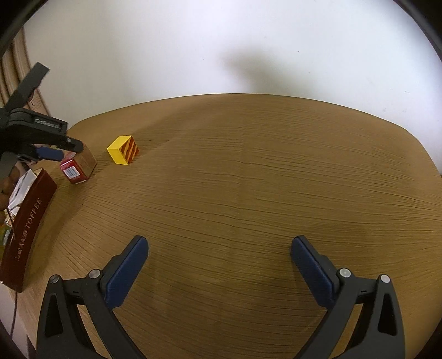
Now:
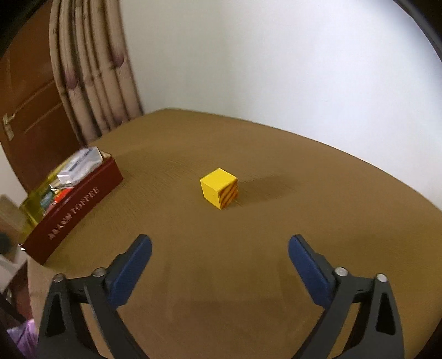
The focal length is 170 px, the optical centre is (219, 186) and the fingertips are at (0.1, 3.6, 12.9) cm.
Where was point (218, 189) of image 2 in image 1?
[119, 147]
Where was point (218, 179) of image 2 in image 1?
[119, 142]
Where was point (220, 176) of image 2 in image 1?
[120, 139]
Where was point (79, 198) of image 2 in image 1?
[28, 213]
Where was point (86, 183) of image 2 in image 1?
[29, 198]
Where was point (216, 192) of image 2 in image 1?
[119, 150]
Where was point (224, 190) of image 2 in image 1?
[124, 146]
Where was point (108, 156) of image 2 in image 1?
[40, 170]
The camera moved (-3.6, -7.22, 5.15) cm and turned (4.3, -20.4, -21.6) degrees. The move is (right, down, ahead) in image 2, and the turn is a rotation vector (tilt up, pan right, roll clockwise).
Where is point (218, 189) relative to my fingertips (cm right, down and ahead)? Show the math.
In image 1: (119, 147)
Lens distortion: too large to triangulate
Depth by eye ≈ 18.4 cm
Right of the camera = (x - centre x) * depth / focal length = (218 - 219) * 18.4 / 170 = -0.1 cm
Down from the camera = (y - centre y) * depth / focal length = (189 - 186) * 18.4 / 170 = 0.3 cm
From the fingertips = (right, down, depth) - fingertips = (-0.1, 0.3, 18.4) - (0.1, 3.6, 12.9) = (-0.2, -3.3, 5.5) cm
Between the fingers? no
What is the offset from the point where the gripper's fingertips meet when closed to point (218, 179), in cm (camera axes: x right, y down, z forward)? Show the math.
In image 1: (119, 142)
Lens distortion: too large to triangulate
Depth by eye ≈ 19.5 cm
Right of the camera = (x - centre x) * depth / focal length = (218 - 219) * 19.5 / 170 = -0.1 cm
Down from the camera = (y - centre y) * depth / focal length = (179 - 186) * 19.5 / 170 = -0.8 cm
From the fingertips = (right, down, depth) - fingertips = (-0.1, -0.8, 19.5) - (0.1, 3.6, 12.9) = (-0.2, -4.4, 6.6) cm
Between the fingers? no
